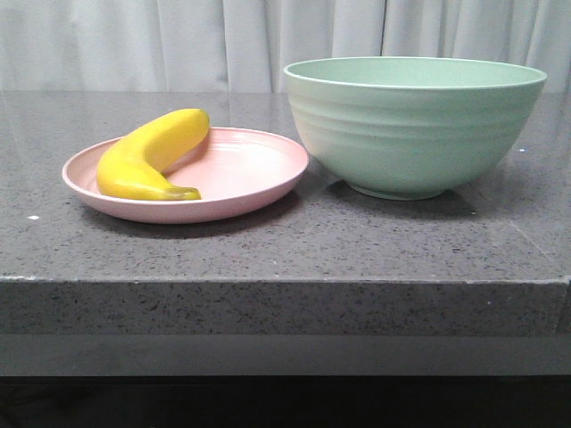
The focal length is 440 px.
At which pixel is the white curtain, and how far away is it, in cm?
(45, 45), 80.5 cm
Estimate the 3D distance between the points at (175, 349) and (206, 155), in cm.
21.7
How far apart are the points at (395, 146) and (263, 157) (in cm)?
17.5
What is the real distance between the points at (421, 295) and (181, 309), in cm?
14.0
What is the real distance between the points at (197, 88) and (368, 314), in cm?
68.4
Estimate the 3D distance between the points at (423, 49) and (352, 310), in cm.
70.2
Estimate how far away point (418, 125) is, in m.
0.277
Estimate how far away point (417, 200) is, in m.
0.349
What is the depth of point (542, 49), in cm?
80.0
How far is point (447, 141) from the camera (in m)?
0.283
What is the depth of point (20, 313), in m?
0.261
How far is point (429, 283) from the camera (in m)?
0.252
